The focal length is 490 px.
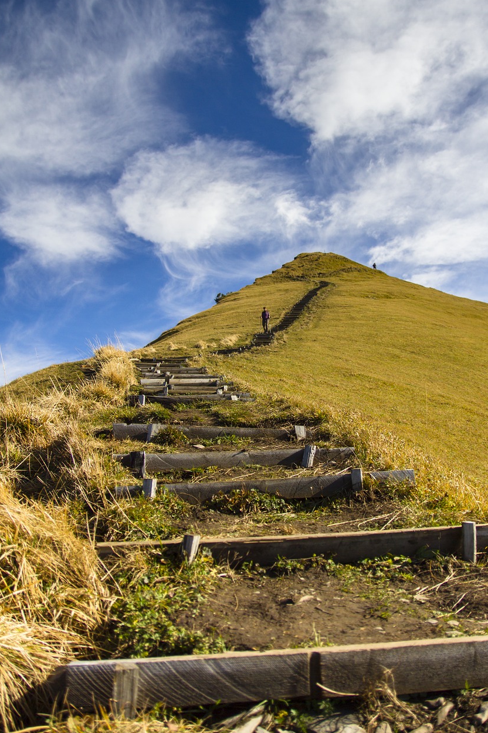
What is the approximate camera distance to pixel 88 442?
5877mm

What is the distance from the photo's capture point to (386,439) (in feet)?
22.3

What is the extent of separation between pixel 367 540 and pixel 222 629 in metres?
1.53

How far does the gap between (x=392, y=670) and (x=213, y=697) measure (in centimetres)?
96

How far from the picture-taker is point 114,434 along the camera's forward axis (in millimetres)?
6940

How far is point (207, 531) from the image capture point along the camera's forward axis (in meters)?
4.26

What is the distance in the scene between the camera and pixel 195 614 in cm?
310

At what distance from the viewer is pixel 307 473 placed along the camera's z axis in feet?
18.2

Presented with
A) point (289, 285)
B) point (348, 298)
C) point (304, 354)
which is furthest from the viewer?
point (289, 285)

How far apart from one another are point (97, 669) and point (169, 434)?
442cm

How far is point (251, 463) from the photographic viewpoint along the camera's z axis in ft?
19.6

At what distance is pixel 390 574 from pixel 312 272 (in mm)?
59158

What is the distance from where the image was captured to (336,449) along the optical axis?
6.10m

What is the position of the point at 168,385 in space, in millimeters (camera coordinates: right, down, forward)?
(-1724, 433, 11075)

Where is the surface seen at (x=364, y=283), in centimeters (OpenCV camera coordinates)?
(1251, -861, 5063)

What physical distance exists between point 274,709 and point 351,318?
31.8m

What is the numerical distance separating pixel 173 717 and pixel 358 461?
390 centimetres

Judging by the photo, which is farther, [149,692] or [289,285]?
[289,285]

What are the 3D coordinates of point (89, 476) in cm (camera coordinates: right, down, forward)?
(-152, 107, 479)

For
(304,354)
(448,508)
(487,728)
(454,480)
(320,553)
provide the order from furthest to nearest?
(304,354), (454,480), (448,508), (320,553), (487,728)

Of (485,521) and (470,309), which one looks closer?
(485,521)

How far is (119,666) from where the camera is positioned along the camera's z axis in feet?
8.05

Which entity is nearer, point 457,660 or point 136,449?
point 457,660
